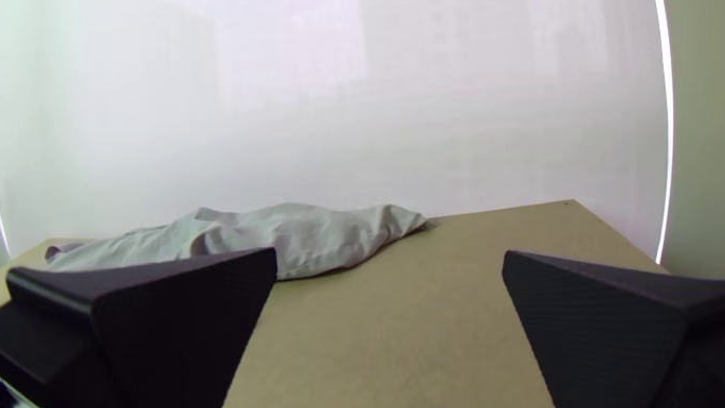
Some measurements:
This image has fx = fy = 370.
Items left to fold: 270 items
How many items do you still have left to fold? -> 270 items
Could you work out the distance between the point at pixel <309, 237> and pixel <249, 145>? No need to be exact. -> 23 centimetres
how far away is pixel <249, 145> from the camera in this shot
No need to be exact. -> 59 centimetres
How far does the camera sit from the point at pixel <309, 237>? No need to be exact. -> 46 centimetres
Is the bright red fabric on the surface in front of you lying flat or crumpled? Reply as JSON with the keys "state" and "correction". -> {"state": "crumpled", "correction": "The fabric is light grey, not bright red."}
Quick one: depth of pixel <601, 7>? No need to be exact. -> 46 centimetres
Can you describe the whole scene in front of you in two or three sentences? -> A crumpled piece of light grey fabric lies on a tan, flat surface, toward the far left. Behind it hangs a pale, translucent shade or curtain with light coming through and faint building-like shapes showing. My two dark gripper fingers are visible at the lower left and lower right, with nothing held between them.
